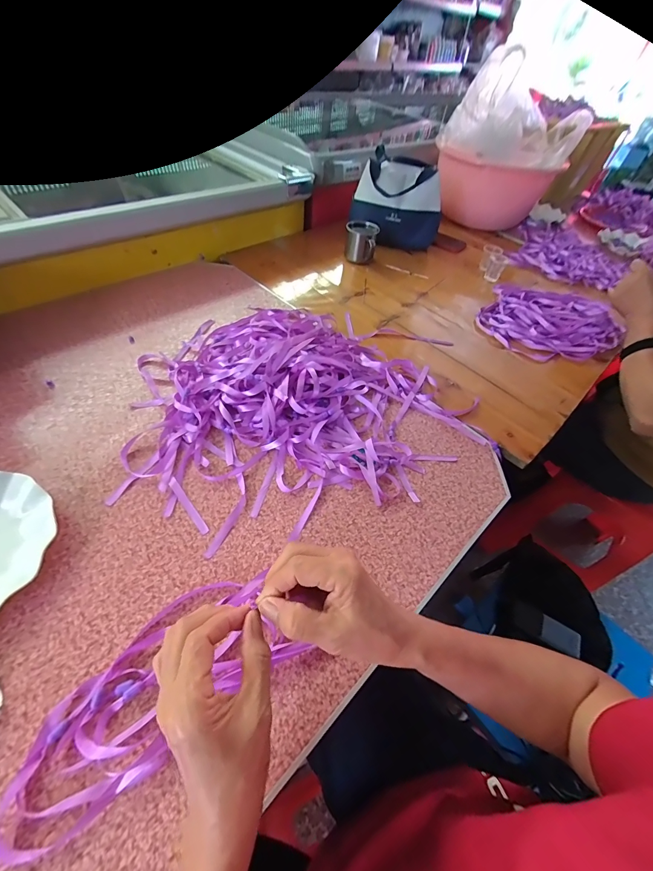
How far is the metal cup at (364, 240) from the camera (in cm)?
90.7
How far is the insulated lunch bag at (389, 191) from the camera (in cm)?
96.7
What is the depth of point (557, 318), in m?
0.802
